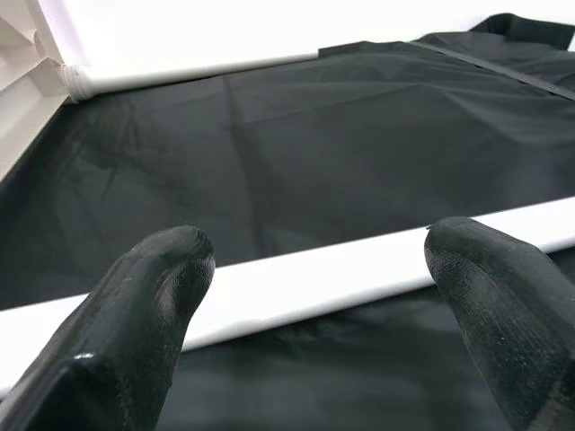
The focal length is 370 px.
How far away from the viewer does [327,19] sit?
0.612 metres

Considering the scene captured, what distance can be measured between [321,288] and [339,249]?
0.095 ft

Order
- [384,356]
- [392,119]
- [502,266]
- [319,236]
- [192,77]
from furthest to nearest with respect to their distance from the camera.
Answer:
[192,77]
[392,119]
[319,236]
[384,356]
[502,266]

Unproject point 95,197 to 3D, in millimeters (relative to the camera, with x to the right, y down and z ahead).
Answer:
(-161, -14, 300)

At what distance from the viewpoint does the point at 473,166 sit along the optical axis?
10.84 inches

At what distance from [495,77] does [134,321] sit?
1.648 ft

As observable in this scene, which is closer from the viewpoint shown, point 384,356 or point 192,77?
point 384,356

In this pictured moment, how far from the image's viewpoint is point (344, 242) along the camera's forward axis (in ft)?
0.709

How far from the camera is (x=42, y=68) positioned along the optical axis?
1.521 feet

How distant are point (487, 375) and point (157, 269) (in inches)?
2.79

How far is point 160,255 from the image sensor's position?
3.01 inches

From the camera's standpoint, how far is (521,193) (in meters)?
0.243

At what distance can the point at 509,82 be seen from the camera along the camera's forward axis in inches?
16.66

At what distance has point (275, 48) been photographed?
23.91 inches

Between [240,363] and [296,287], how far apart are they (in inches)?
1.68

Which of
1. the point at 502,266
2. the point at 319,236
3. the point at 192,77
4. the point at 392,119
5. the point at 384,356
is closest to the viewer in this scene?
the point at 502,266

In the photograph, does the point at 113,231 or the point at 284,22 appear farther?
the point at 284,22

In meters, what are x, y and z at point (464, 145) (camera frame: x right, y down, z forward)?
(0.145, -0.057, 0.304)

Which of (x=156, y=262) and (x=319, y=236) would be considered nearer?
(x=156, y=262)

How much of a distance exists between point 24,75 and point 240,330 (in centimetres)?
42.8

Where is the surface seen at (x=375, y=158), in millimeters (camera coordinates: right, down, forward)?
(70, -46, 299)

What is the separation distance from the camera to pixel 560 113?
34.0 cm

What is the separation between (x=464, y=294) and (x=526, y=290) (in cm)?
2.0
